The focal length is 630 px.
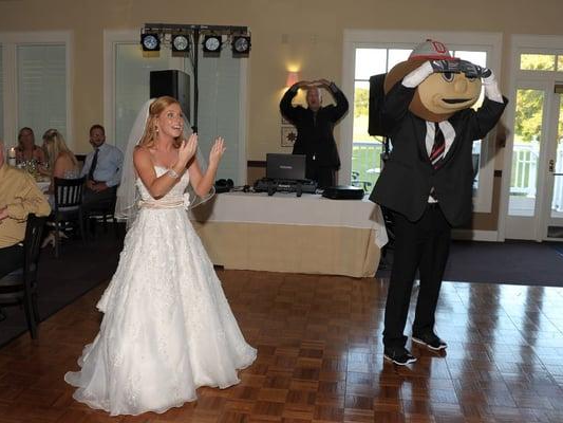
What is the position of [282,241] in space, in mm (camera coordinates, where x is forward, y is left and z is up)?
(5715, -9, -273)

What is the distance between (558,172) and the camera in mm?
8238

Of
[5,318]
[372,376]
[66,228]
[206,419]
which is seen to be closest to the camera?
[206,419]

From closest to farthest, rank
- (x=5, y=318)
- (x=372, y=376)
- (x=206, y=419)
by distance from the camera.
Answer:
(x=206, y=419)
(x=372, y=376)
(x=5, y=318)

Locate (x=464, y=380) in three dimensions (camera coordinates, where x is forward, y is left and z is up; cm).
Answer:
(352, -102, -94)

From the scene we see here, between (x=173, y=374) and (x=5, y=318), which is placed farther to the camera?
(x=5, y=318)

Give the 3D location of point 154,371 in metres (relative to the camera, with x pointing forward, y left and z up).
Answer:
(3.01, 0.61, -0.76)

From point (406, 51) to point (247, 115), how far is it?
2211 mm

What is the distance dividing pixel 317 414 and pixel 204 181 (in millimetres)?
1303

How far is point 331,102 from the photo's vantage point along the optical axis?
8.18m

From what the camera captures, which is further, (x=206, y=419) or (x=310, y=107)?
(x=310, y=107)

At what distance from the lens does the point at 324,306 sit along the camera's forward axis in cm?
486

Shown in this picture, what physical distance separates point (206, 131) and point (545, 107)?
14.5 feet

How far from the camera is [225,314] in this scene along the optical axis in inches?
137

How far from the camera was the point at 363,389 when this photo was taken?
3370mm

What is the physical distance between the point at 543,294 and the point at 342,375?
107 inches

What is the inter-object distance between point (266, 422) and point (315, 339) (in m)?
1.18

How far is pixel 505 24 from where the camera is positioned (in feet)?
26.0

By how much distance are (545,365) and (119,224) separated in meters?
5.66

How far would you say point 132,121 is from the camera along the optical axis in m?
8.66

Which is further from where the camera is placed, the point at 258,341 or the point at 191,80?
the point at 191,80

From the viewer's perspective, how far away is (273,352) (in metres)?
3.86

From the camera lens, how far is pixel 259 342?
4.04 meters
